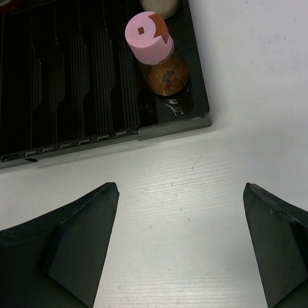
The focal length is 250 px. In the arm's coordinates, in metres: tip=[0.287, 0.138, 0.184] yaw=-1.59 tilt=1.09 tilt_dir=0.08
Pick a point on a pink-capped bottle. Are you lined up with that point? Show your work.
Pink-capped bottle: pixel (152, 45)
Going straight down, the gripper lands at: (210, 200)
Offset right in the image: about -0.045 m
Offset up in the image: about 0.160 m
Image right, in the arm's axes = (cos(yaw), sin(yaw)) = (cos(-1.59), sin(-1.59)) = (-0.019, -1.000)
Image up, in the arm's axes = (-sin(yaw), cos(yaw)) = (1.000, -0.019)
Move = offset right * image right + offset up * image up = -0.045 * (-0.019, -1.000) + 0.160 * (1.000, -0.019) = (0.161, 0.042) m
Goal = tip + move = (0.287, 0.138) + (0.161, 0.042) = (0.448, 0.180) m
Length of the move = sqrt(0.161^2 + 0.042^2) = 0.166 m
Lined up (within 0.02 m)? 0.166 >= 0.02, so no
